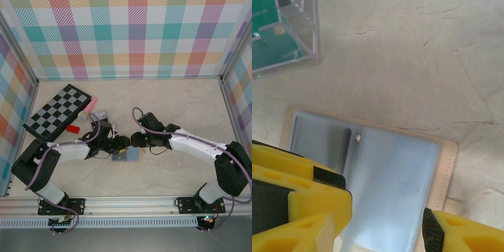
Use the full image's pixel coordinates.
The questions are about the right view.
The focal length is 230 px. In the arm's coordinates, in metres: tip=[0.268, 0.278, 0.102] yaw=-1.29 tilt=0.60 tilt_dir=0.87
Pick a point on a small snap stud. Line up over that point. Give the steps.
Small snap stud: at (358, 137)
Spot straight below the gripper: (419, 186)
Offset right in the image ~ -0.051 m
Offset up in the image ~ 0.037 m
Image right, in the arm's axes = (cos(yaw), sin(yaw)) = (cos(-1.29), sin(-1.29)) = (0.277, -0.961)
Image up, in the arm's axes = (-sin(yaw), cos(yaw)) = (0.961, 0.277)
Move = offset right * image right + offset up * image up = -0.051 * (0.277, -0.961) + 0.037 * (0.961, 0.277) = (0.021, 0.059) m
Goal = tip + move = (0.268, 0.278) + (0.021, 0.059) = (0.289, 0.337) m
Length of the move = sqrt(0.021**2 + 0.059**2) = 0.063 m
Lined up already (within 0.02 m)? 0.063 >= 0.02, so no
